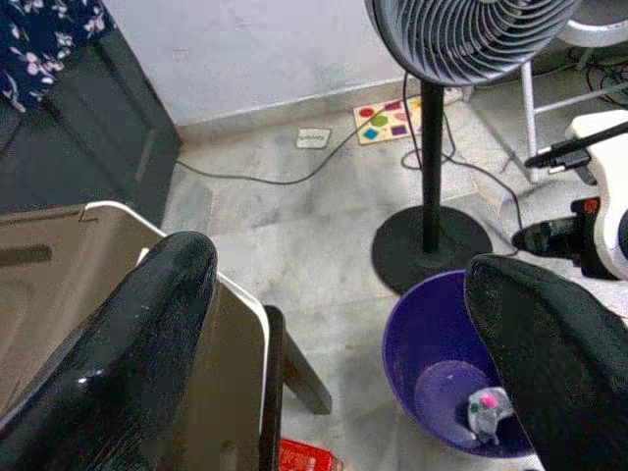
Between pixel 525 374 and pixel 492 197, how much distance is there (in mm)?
1058

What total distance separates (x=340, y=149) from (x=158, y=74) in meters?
0.62

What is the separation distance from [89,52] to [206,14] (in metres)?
0.34

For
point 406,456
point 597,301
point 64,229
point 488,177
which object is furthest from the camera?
point 488,177

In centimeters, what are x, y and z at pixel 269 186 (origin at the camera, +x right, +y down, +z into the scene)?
(-14.3, -14.6, 122.5)

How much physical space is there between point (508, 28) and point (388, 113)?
2.777 ft

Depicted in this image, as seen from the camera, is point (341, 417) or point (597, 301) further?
point (341, 417)

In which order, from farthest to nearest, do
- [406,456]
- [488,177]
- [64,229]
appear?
[488,177] → [406,456] → [64,229]

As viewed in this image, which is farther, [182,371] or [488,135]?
[488,135]

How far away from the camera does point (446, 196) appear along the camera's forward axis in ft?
3.52

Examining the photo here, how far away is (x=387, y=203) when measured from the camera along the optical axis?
1099 mm

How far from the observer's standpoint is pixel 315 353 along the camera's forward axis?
89.8 cm

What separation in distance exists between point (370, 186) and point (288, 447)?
709 mm

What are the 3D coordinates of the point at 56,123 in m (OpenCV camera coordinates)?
(-0.563, -0.242, 0.863)

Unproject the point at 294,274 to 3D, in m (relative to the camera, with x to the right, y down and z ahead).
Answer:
(-0.054, 0.102, 1.027)

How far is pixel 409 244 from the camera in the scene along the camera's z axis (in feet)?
3.21

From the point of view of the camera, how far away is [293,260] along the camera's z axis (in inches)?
41.40

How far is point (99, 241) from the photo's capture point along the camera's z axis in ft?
0.84

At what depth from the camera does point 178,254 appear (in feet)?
0.27

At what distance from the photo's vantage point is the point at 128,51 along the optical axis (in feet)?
3.87

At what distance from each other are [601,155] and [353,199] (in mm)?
868

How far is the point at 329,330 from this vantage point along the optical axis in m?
0.92

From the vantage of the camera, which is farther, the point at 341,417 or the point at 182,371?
the point at 341,417
